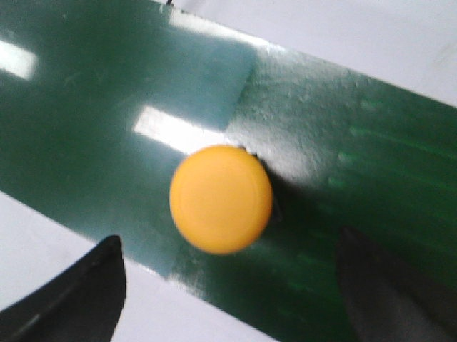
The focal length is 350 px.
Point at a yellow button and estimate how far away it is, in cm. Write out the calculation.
Pixel: (221, 194)
Opposite edges: (197, 152), (245, 247)
Size in pixels = √((245 − 197)² + (247 − 152)²) = 106 px
Actual size ≈ 3.9 cm
Depth = focal length × actual size / size in pixels = 350 × 3.9 / 106 = 12.9 cm
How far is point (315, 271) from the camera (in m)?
0.19
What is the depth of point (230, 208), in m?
0.13
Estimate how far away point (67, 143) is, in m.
0.22
